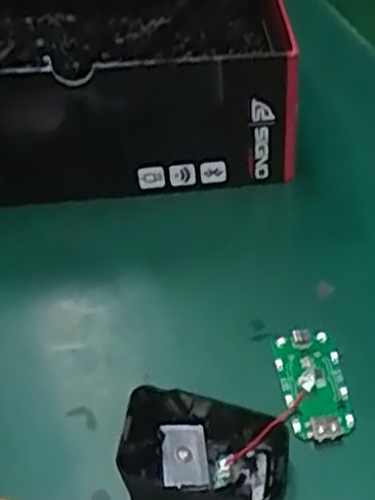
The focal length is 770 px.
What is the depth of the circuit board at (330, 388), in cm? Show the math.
Opposite edges: (298, 329), (327, 442)
Physical size ≈ 5.7 cm
Size in pixels = √((327 − 298)² + (442 − 329)²) = 117 px
Depth = focal length × physical size ÷ size in pixels = 770 × 5.7 ÷ 117 = 37.5 cm
